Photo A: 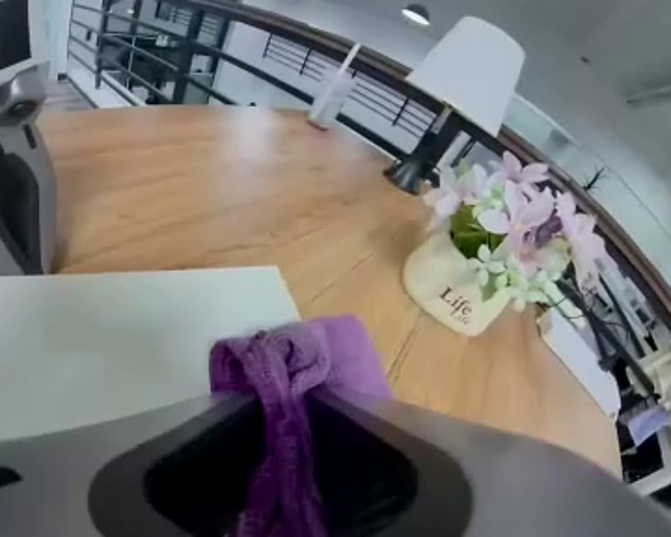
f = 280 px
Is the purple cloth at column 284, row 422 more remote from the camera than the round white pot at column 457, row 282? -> no
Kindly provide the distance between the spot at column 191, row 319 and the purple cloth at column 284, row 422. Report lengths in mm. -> approximately 69 mm
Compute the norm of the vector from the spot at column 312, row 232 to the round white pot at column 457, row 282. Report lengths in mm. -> approximately 174 mm
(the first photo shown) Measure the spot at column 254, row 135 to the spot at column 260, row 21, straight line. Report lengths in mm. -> approximately 806 mm
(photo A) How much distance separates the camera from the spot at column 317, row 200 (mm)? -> approximately 399 mm
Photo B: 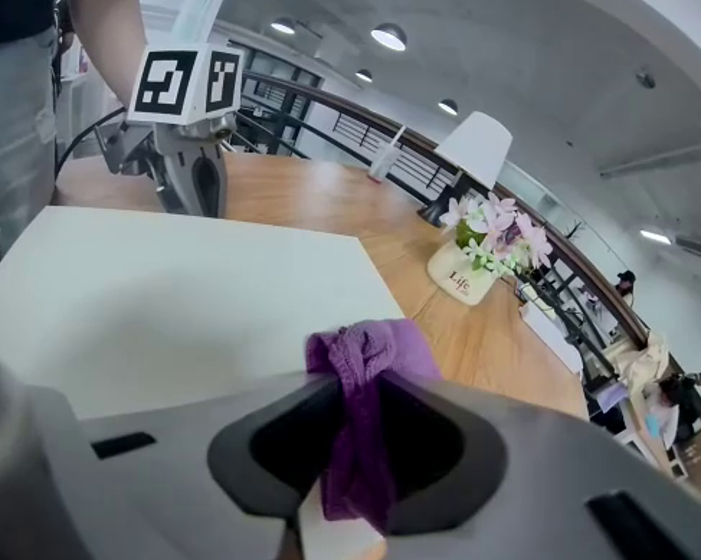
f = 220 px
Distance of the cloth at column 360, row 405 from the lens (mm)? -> approximately 102 mm
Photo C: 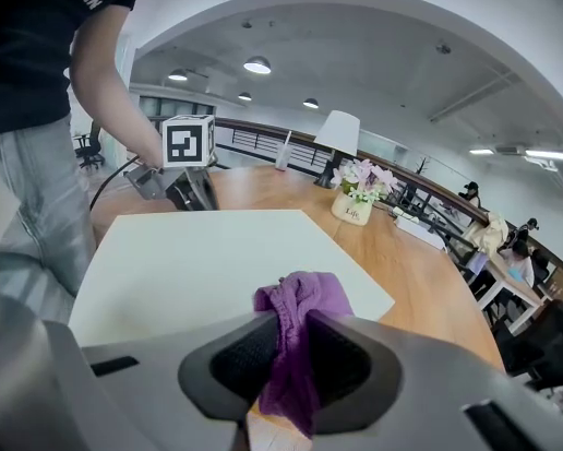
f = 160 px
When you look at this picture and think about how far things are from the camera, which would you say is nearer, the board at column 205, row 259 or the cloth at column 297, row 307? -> the cloth
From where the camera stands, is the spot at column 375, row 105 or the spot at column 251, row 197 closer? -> the spot at column 251, row 197
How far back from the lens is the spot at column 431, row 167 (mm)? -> approximately 4064 mm
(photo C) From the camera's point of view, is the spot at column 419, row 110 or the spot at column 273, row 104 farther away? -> the spot at column 273, row 104
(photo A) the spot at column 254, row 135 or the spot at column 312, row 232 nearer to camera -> the spot at column 312, row 232
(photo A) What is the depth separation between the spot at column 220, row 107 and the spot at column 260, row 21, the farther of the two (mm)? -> approximately 336 mm
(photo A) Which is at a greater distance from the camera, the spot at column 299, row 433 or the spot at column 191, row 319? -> the spot at column 191, row 319
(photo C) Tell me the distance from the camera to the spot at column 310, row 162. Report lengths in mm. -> approximately 5897 mm
